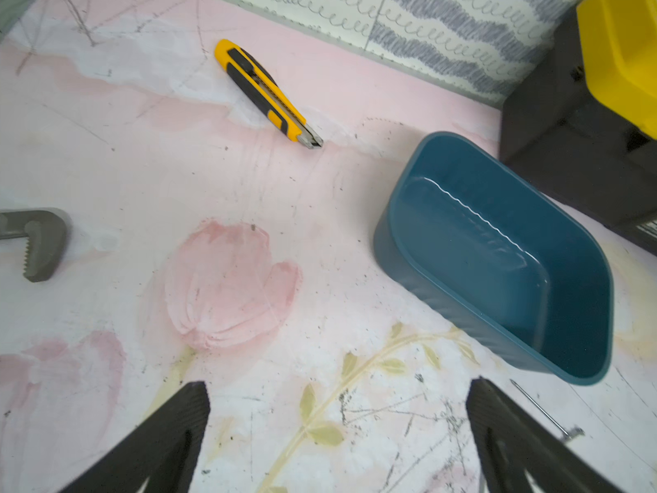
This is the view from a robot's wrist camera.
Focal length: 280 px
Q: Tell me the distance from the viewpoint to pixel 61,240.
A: Estimated at 21.9cm.
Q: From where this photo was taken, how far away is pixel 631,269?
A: That's 39.2cm.
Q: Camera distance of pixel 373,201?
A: 31.0cm or so.
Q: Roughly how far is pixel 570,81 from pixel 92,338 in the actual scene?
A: About 49.7cm.
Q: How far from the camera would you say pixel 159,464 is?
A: Roughly 7.6cm from the viewpoint.
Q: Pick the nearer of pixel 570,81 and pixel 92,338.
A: Pixel 92,338.
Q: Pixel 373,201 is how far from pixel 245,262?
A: The distance is about 15.1cm.
